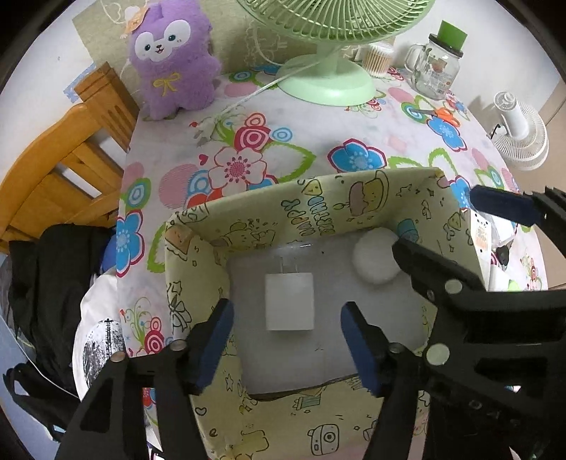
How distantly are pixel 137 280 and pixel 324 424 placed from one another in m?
0.233

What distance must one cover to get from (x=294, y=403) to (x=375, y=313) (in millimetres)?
108

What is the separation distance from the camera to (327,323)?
185 millimetres

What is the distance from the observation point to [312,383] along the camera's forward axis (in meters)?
0.169

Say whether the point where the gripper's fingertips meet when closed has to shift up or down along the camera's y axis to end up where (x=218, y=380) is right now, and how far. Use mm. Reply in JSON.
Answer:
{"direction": "down", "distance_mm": 49}

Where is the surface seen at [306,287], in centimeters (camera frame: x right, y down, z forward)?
(1.7, 3.2, 17.0)

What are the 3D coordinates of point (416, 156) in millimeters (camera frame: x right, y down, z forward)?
(185, -127, 245)

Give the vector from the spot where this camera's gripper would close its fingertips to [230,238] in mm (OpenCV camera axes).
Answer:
(-40, -41, 25)

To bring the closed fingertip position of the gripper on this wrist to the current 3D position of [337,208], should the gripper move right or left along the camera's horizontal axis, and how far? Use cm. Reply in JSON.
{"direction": "right", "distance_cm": 3.7}

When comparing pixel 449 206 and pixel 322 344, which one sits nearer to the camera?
pixel 449 206

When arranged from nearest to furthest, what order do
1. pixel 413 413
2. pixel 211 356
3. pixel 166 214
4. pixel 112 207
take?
pixel 413 413 < pixel 211 356 < pixel 166 214 < pixel 112 207

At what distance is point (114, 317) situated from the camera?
1.077ft

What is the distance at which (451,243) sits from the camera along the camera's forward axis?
12.5cm

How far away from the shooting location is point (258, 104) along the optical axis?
276 mm

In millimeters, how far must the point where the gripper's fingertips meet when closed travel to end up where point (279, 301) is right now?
37

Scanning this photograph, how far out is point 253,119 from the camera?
266mm

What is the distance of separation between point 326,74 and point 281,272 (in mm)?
318

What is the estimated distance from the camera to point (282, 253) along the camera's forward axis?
200 millimetres

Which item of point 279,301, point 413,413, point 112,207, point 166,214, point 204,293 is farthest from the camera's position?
point 112,207

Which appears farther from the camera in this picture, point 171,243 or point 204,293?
point 204,293

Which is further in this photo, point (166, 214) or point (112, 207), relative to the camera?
point (112, 207)

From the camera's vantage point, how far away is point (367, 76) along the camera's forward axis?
27.9cm

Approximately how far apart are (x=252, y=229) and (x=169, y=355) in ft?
0.328

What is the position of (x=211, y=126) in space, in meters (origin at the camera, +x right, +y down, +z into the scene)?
(-0.105, -0.173, 0.263)

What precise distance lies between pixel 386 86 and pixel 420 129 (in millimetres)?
126

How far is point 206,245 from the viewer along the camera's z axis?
5.86 inches

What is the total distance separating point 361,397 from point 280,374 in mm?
81
